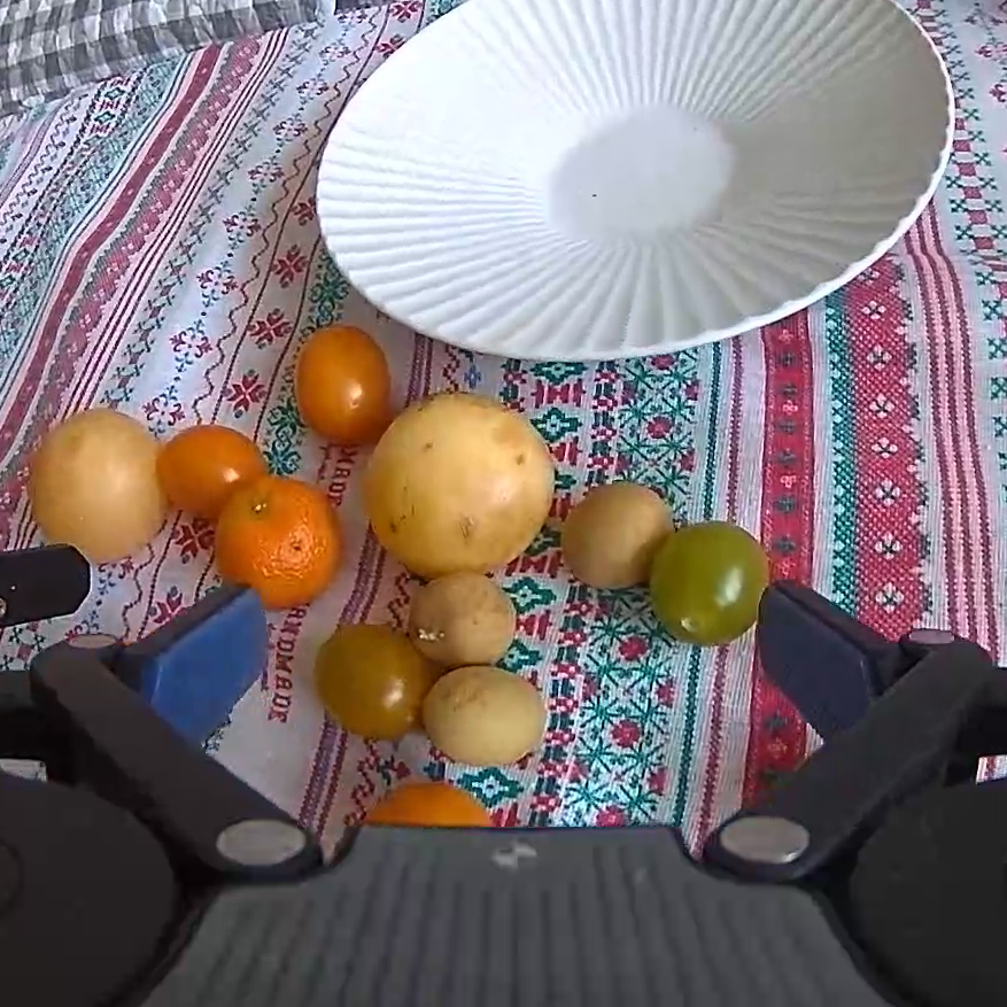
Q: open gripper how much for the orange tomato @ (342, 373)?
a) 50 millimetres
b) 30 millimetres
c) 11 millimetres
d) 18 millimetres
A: b) 30 millimetres
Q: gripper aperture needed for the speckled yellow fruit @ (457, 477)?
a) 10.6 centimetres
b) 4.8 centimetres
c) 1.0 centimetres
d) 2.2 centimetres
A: b) 4.8 centimetres
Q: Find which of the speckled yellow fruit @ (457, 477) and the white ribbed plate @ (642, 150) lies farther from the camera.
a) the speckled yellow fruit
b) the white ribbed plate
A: b) the white ribbed plate
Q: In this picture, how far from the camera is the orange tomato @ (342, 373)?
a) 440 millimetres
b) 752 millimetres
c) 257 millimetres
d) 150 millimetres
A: c) 257 millimetres
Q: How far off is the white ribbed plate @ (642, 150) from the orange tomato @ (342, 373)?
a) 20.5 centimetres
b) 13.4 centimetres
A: b) 13.4 centimetres
